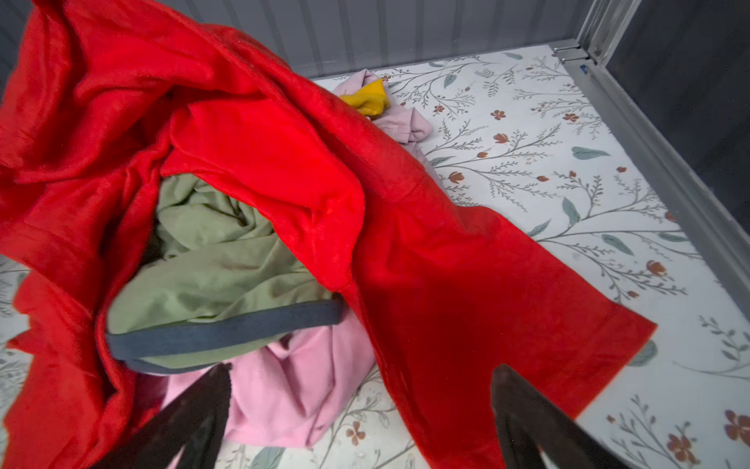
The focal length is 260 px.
The left-right offset of the cloth @ (x=295, y=383) with respect to the end effector is 1.7 inches to the left.
Aligning the TCP with the big bright red garment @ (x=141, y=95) requires a shift to the left.
The forward offset of the cloth @ (x=295, y=383) from the gripper's fingertips along the tool axis is 2.1 inches.
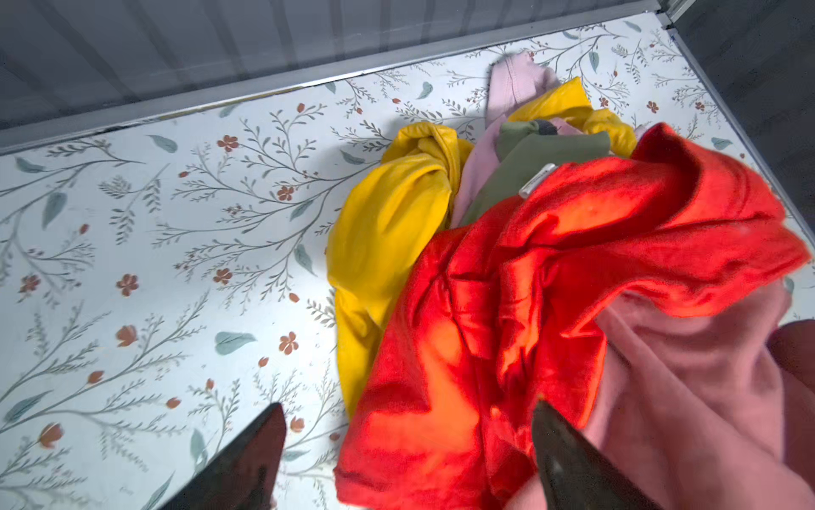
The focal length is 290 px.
The left-right offset of the big bright red garment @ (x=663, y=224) with respect to the end effector is 4.9 inches to the right.
Aligning the TCP with the bubblegum-pink cloth @ (x=697, y=404) requires a shift to the right.
The forward offset of the bubblegum-pink cloth @ (x=697, y=404) from the gripper's fingertips along the tool axis is 0.7 inches.
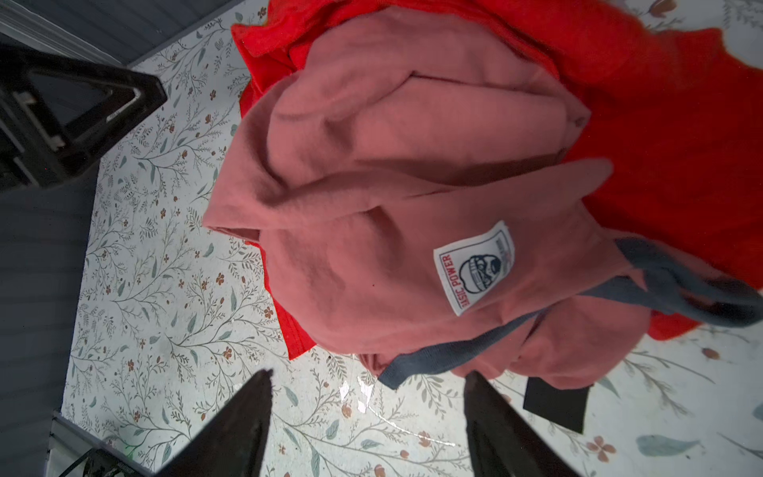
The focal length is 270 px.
The left-right offset of the big bright red garment @ (x=674, y=100) with respect to the end effector is 7.9 inches to the right.
Aligning the TCP with the white label requires a shift to the right.
The forward offset of the white label from the gripper's fingertips along the tool axis is 2.1 inches.
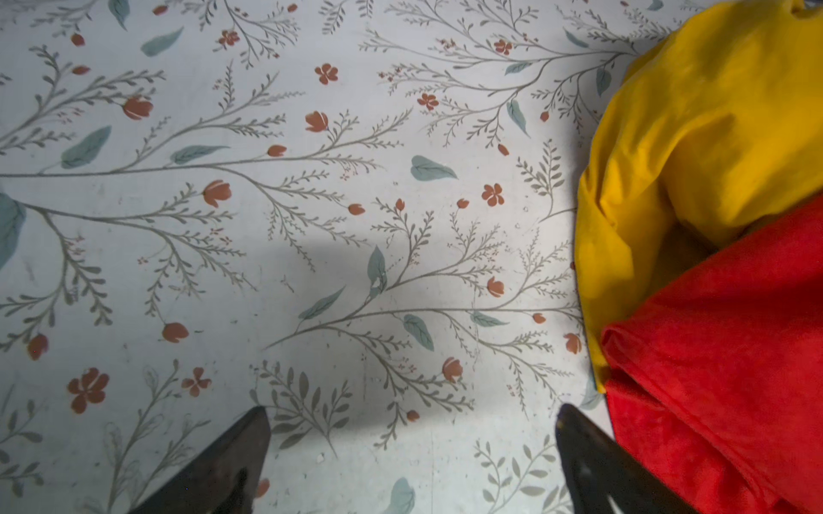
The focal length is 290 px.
The left-right offset of the cloth @ (x=707, y=157) with respect to the end effector is 6.0 inches to the right.
Aligning the TCP with the big bright red garment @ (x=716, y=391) requires a shift to the right.
The forward offset of the cloth @ (x=707, y=157) from the gripper's fingertips along the tool axis is 3.5 inches.
